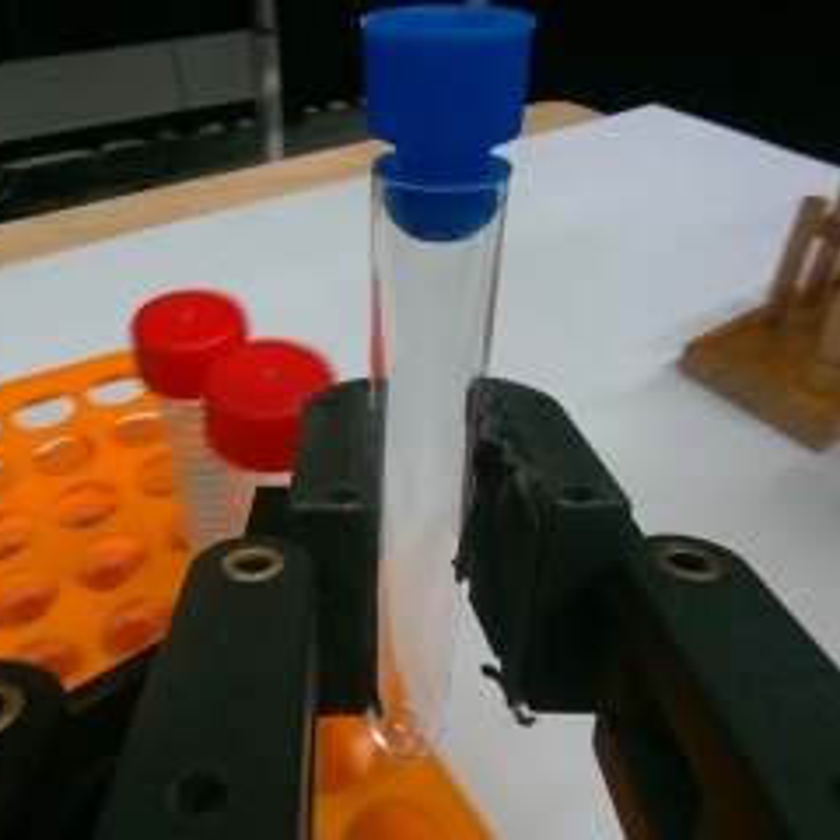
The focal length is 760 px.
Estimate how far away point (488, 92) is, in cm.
6.1
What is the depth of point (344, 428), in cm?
9.1
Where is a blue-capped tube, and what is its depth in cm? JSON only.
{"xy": [442, 50], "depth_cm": 5.9}
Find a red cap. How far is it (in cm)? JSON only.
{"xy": [267, 376], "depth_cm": 11.6}
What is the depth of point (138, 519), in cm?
19.6
